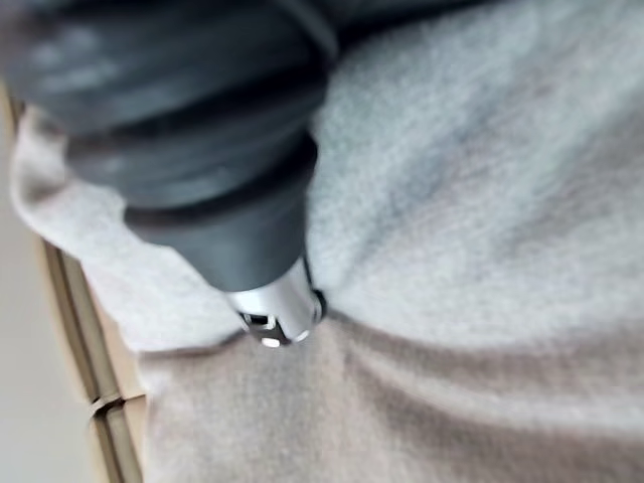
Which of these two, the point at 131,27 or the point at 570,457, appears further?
the point at 570,457

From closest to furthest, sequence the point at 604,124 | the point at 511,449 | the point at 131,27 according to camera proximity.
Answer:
1. the point at 131,27
2. the point at 604,124
3. the point at 511,449

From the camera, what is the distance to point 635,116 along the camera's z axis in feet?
0.200

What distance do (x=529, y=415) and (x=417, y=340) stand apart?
0.126 ft

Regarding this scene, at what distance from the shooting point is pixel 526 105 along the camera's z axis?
67 mm

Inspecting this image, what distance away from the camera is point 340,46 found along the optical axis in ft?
0.210

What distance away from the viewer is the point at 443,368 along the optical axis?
0.285 feet

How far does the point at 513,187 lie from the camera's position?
0.238ft

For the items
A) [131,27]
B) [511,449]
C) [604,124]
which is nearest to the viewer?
[131,27]

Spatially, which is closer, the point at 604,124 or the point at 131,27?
the point at 131,27

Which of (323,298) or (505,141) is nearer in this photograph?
(505,141)

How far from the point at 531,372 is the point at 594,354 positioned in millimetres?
16

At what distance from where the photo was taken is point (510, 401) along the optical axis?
86 mm

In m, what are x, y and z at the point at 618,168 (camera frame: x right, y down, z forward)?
(0.066, -0.018, 0.065)

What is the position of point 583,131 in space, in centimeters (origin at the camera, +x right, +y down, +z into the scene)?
(5.9, -2.7, 6.6)

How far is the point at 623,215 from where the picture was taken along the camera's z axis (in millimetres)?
67

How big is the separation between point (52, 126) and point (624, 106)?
0.145 meters

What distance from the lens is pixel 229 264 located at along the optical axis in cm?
7.6

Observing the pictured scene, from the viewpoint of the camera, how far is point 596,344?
0.081 meters

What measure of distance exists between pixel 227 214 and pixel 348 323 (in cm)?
5.3

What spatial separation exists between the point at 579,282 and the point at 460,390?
4.4cm

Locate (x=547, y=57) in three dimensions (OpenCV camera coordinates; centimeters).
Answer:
(5.0, -4.2, 6.3)
